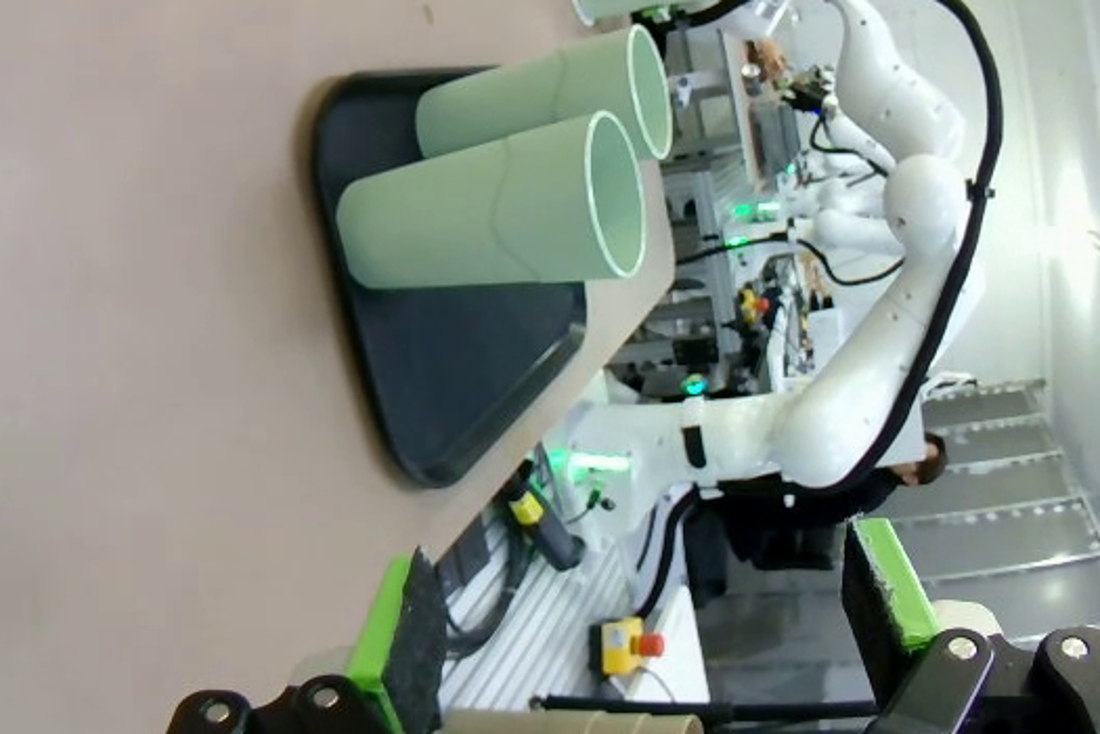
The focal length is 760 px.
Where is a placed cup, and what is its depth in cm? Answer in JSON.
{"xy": [612, 72], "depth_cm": 43.6}
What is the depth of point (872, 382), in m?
0.87
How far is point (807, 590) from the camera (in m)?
3.93
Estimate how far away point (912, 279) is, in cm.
88.8
